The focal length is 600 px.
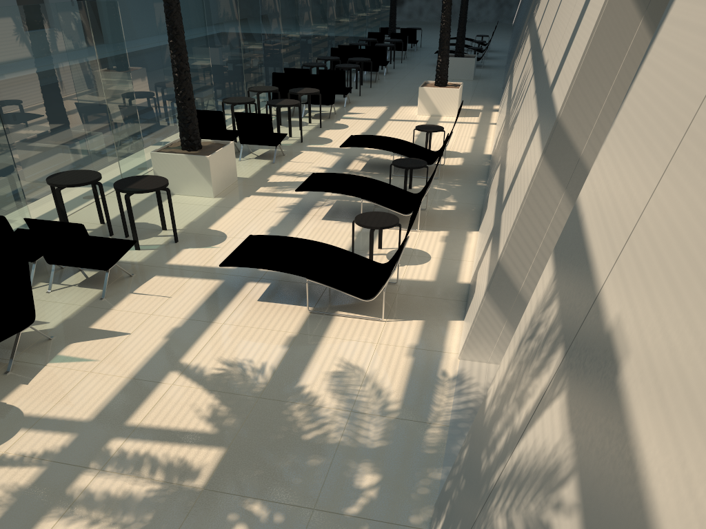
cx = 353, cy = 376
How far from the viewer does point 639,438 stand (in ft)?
4.49

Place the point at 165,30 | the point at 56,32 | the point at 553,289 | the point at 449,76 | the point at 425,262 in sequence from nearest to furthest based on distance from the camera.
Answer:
1. the point at 553,289
2. the point at 425,262
3. the point at 56,32
4. the point at 165,30
5. the point at 449,76

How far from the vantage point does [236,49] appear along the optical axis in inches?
533

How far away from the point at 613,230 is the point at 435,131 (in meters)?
10.3

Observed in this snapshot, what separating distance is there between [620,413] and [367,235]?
7.15 m

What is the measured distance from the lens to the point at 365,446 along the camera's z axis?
4.70m

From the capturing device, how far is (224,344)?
5932 millimetres

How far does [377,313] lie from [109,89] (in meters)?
6.13

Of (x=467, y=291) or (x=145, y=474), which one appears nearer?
(x=145, y=474)

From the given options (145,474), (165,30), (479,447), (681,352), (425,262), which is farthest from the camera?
(165,30)

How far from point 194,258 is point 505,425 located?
5.83 metres

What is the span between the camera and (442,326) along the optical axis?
627 cm

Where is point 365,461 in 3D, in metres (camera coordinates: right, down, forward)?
(0.10, 0.64, 4.56)

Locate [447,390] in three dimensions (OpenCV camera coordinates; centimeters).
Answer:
(84, 13, 532)

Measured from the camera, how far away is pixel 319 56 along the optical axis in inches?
740

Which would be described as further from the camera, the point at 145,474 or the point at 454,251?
the point at 454,251

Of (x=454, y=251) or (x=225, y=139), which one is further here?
(x=225, y=139)

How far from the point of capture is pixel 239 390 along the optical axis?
17.4 ft

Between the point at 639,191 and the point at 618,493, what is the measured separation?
1.09m

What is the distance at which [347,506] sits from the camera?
4.18 m

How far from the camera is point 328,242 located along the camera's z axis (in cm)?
814

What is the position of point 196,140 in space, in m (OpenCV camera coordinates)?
(-2.51, -3.79, 9.65)

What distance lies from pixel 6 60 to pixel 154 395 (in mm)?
5253
